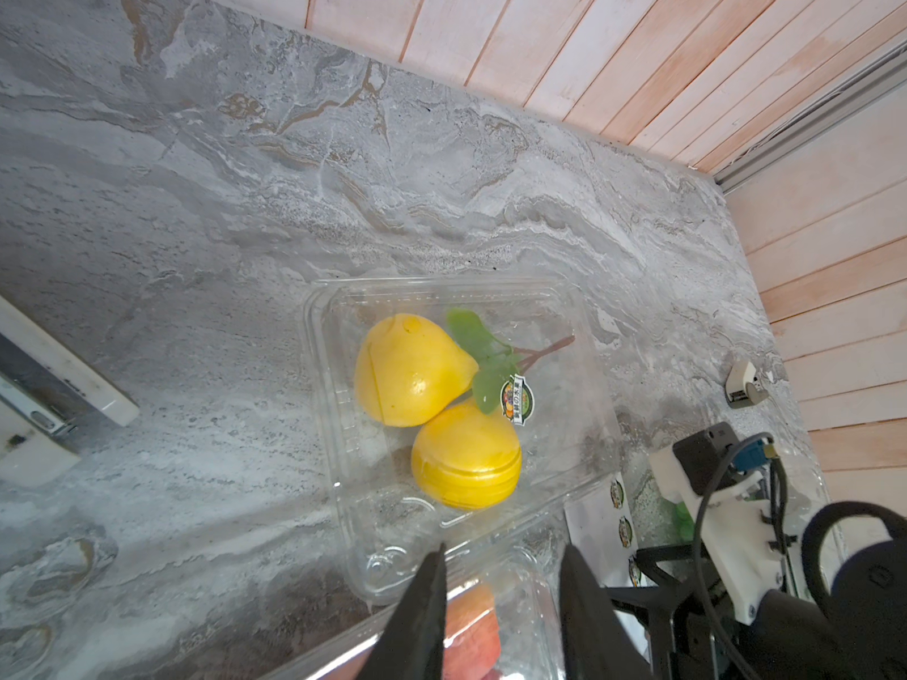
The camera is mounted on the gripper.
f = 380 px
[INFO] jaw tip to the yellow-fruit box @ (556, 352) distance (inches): 9.5
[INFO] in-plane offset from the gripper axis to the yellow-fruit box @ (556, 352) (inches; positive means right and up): (1.8, -2.5)
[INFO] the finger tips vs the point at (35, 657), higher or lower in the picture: higher
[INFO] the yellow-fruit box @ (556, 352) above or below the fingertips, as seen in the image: above
